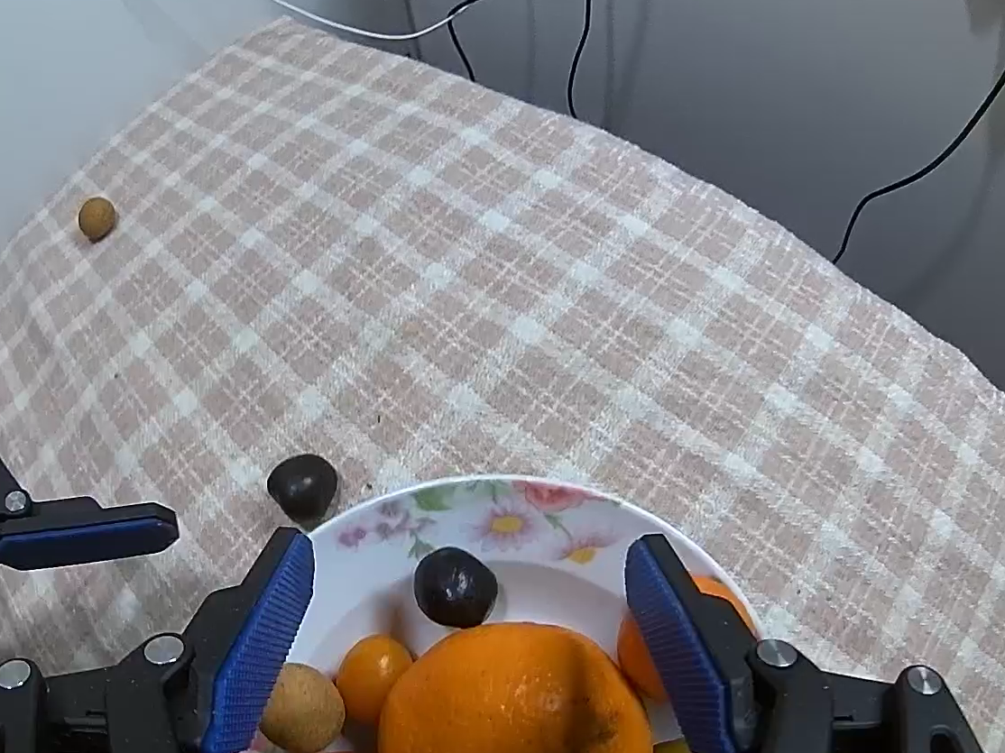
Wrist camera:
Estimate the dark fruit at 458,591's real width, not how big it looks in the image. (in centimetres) The real-world width of the dark fruit at 458,591 is close to 2.5 centimetres.
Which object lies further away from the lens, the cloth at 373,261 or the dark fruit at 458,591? Of the pair the cloth at 373,261 and the dark fruit at 458,591, the one farther out is the cloth.
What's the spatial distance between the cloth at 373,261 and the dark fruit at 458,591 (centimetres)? The segment joining the cloth at 373,261 and the dark fruit at 458,591 has a length of 15.5 centimetres.
